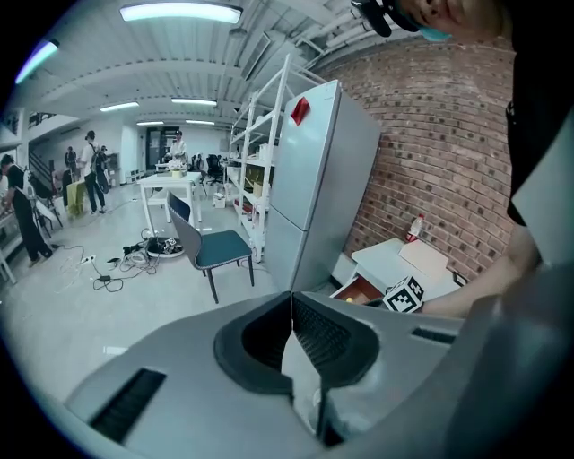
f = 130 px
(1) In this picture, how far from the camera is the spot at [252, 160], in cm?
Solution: 138.7 centimetres
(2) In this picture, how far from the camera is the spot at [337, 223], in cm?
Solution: 96.1 centimetres
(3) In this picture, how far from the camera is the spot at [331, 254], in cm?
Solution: 113.0 centimetres
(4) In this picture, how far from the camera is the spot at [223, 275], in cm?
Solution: 116.9 centimetres
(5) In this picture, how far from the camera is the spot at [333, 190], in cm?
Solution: 77.7 centimetres
